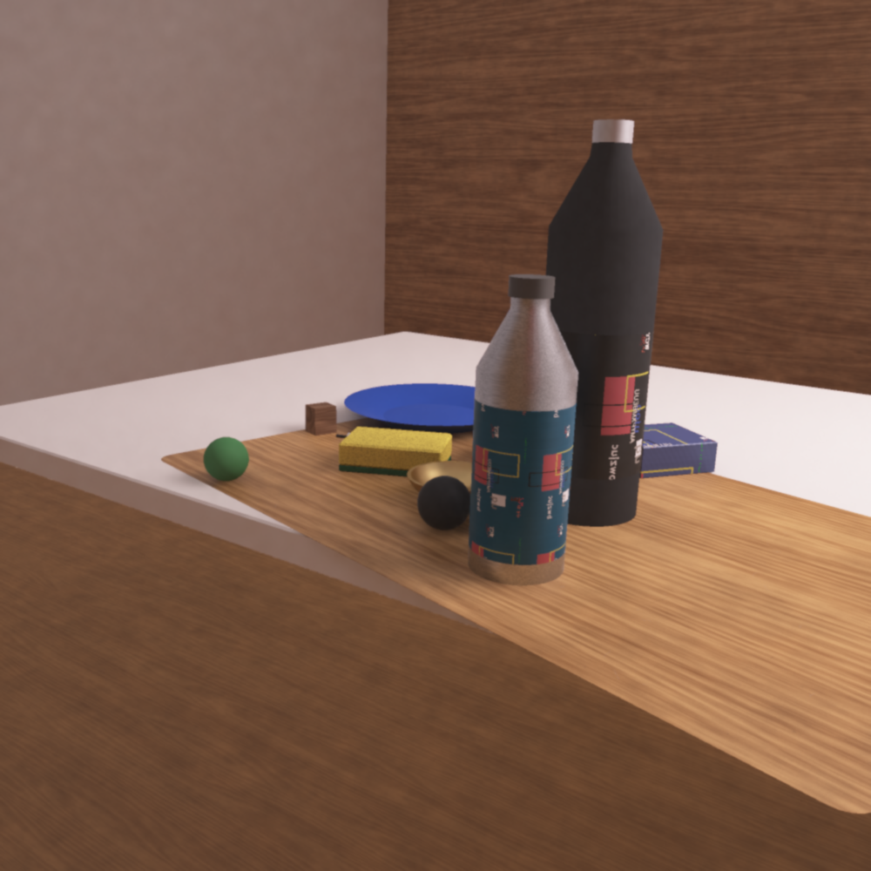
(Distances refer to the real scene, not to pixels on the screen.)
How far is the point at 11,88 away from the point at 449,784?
2.693m

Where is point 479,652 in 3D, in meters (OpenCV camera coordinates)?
(0.090, 0.443, 1.775)

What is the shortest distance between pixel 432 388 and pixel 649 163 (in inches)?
120.20

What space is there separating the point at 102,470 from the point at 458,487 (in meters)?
0.356

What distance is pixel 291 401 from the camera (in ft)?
3.568

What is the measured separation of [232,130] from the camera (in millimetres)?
3686

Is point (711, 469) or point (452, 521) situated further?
point (711, 469)

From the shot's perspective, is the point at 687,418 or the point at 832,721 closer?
the point at 832,721

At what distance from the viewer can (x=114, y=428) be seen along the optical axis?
3.099 ft

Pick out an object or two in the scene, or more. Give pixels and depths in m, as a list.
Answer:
- bottle [606,320]: 0.655 m
- ball [226,459]: 0.761 m

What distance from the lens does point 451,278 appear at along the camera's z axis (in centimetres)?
448.0

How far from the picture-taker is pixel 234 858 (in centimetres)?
121.2

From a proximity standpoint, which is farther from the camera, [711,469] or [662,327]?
[662,327]

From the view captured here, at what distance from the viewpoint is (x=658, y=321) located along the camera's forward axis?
390.8cm

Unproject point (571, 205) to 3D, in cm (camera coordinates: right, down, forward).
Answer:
(10.3, -17.4, 65.7)

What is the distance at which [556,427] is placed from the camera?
566 mm

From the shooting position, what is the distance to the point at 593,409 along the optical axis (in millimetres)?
674

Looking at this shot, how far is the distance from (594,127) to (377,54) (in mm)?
4087
